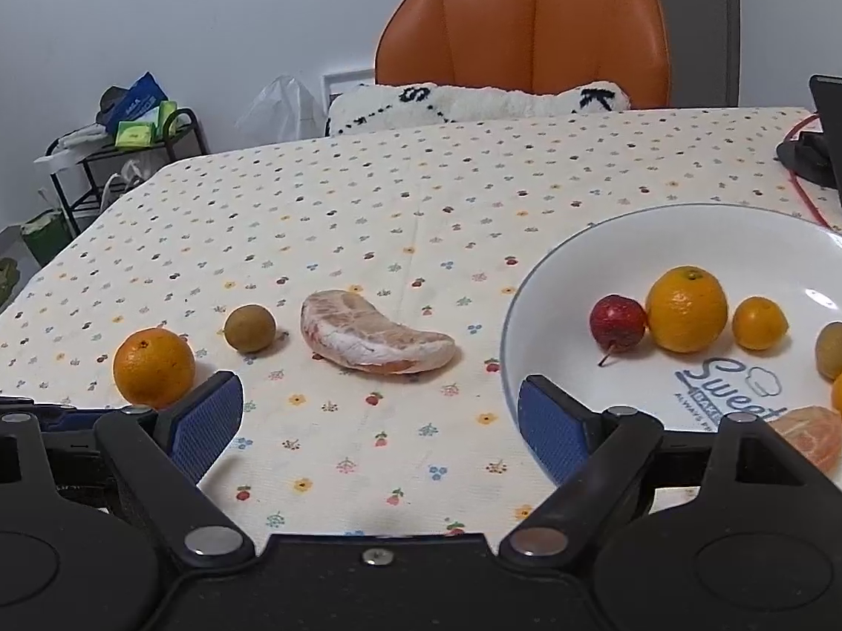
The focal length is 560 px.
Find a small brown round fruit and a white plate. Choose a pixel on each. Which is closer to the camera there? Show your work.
Small brown round fruit: at (248, 327), depth ≈ 28.5 cm
White plate: at (739, 239), depth ≈ 24.4 cm
Compare the depths: 24.4 < 28.5
Closer: white plate
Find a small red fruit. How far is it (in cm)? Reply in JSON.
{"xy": [615, 320], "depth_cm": 22.2}
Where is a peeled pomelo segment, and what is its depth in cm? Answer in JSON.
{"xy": [343, 327], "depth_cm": 26.2}
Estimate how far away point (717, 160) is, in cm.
37.4
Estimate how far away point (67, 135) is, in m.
1.924
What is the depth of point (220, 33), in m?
1.769
